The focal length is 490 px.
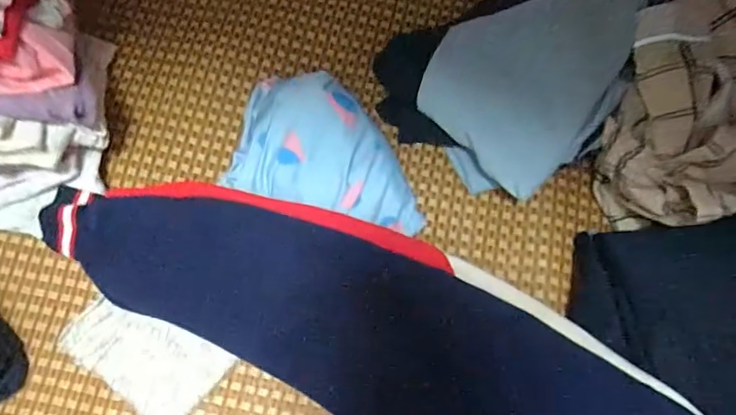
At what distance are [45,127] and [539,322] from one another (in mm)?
538

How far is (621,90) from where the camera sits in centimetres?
58.3

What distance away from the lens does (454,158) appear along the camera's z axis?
612 mm

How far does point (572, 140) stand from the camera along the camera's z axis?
0.564 metres

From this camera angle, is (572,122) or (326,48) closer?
(572,122)

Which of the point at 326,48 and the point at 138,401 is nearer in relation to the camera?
the point at 138,401

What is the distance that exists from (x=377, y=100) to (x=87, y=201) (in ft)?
1.197

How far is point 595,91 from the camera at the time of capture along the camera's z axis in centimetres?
57.3

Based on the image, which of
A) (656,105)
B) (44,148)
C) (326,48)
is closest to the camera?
(44,148)

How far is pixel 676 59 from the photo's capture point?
556 millimetres

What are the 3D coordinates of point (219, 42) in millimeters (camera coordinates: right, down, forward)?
(-193, -212, 645)

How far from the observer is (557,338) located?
1.635 feet

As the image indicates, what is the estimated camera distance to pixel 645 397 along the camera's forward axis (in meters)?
0.459

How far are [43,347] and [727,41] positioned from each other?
2.742ft

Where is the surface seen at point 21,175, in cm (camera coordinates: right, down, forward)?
(-38.1, -3.5, 53.0)

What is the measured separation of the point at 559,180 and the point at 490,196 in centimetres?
8.7

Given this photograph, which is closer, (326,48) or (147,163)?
(147,163)

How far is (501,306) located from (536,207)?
0.144m

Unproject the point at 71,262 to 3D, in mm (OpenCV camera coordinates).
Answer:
(-338, 63, 547)

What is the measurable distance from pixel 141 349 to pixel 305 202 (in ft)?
0.760

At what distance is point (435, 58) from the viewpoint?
587 mm

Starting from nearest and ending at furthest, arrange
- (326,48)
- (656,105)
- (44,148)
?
(44,148) < (656,105) < (326,48)

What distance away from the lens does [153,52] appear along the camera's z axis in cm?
63.7
